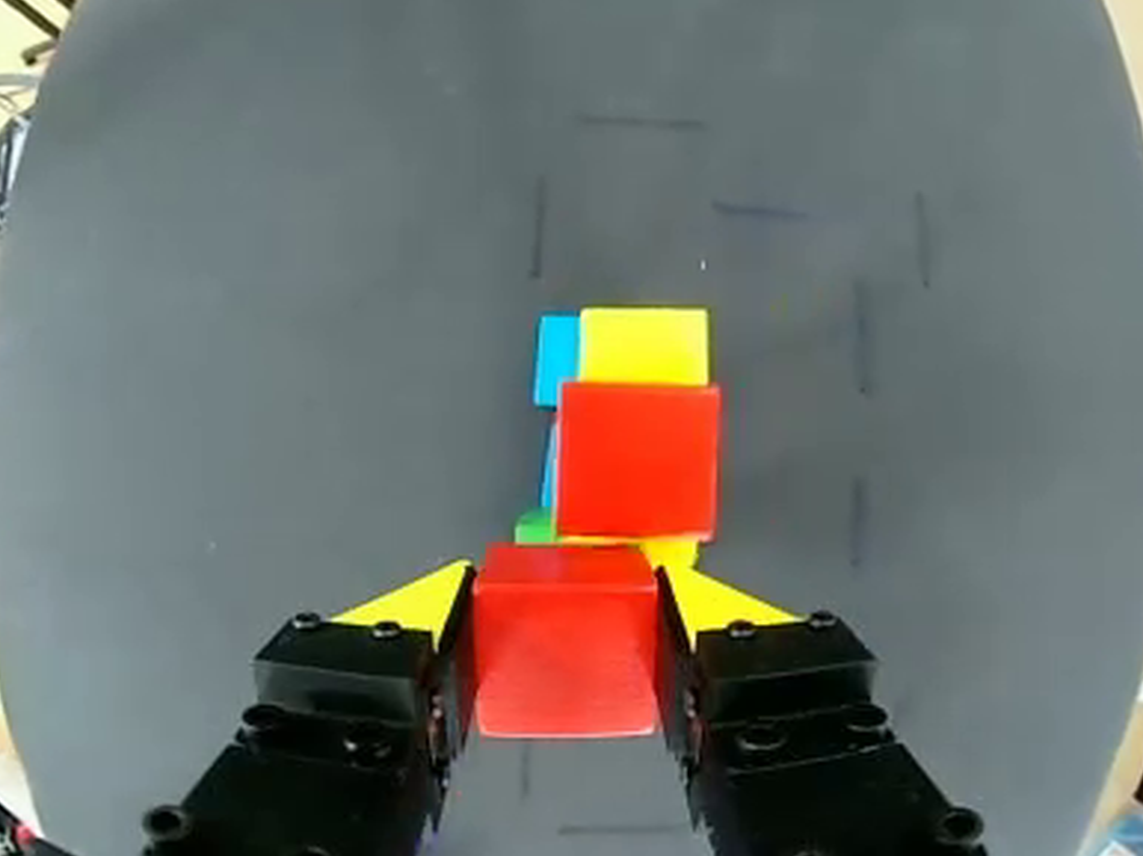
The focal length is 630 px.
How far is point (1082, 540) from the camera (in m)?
0.217
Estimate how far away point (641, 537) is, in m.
0.136
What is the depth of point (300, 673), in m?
0.070
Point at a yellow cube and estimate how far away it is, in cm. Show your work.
Location: (632, 348)
Edge pixels: (581, 346), (706, 346)
Size in the image = 706 − 581 = 125 px
True size ≈ 3.3 cm
Distance = focal length × true size ÷ size in the image = 630 × 3.3 ÷ 125 = 16.6 cm
